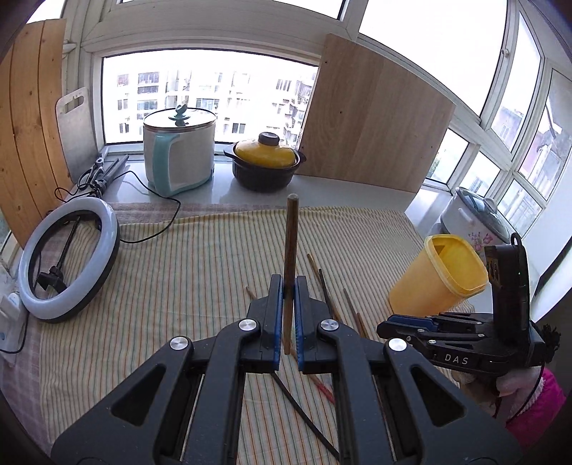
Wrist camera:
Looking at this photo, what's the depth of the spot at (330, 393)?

8.5 in

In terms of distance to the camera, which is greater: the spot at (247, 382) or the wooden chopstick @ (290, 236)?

The spot at (247, 382)

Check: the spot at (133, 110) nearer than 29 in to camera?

Yes

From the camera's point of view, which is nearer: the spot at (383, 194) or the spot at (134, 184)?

The spot at (134, 184)

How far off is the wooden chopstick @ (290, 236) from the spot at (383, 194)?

26.0 in

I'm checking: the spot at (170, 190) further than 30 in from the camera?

No

